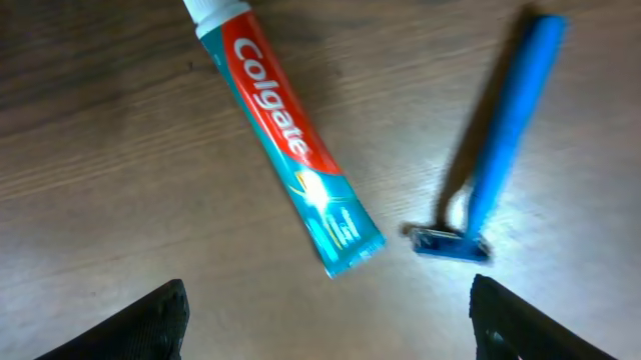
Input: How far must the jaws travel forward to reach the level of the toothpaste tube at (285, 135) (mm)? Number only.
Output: 50
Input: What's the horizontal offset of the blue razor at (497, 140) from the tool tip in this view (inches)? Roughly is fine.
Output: right 3
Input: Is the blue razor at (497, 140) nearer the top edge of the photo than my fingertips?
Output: yes
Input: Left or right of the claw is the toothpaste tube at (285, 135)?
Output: left
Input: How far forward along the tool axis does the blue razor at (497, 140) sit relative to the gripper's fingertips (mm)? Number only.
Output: 62
